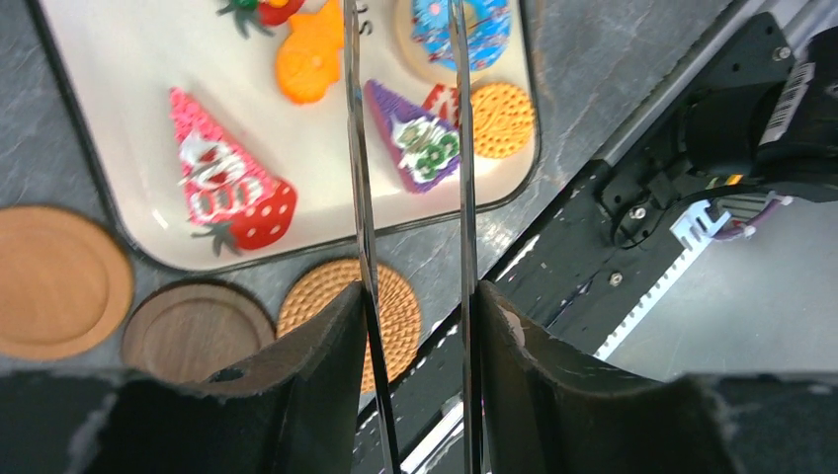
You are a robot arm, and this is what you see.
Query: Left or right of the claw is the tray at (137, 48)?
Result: Left.
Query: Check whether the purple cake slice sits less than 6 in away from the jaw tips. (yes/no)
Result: Yes.
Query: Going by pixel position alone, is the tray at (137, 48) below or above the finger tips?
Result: Above.
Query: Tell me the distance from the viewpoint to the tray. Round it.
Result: About 9 in.
